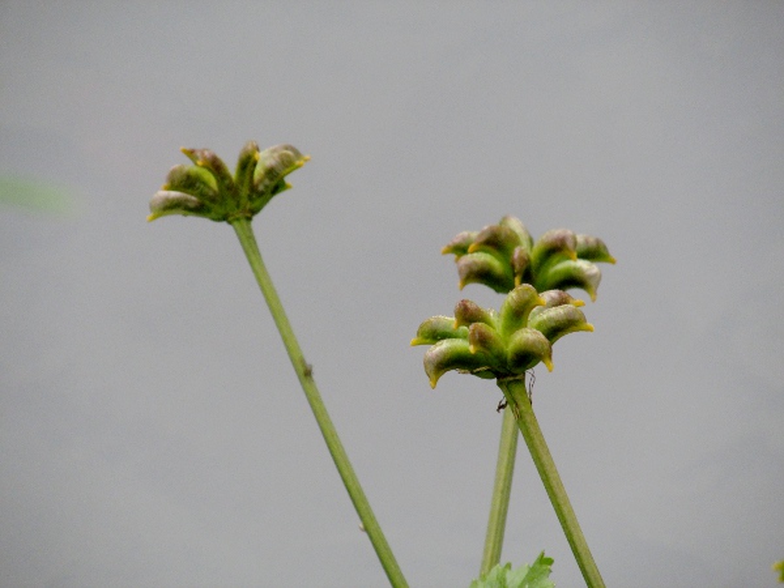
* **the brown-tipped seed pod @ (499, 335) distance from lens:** 0.146 m
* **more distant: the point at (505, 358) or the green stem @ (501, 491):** the green stem @ (501, 491)
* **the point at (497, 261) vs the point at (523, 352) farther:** the point at (497, 261)
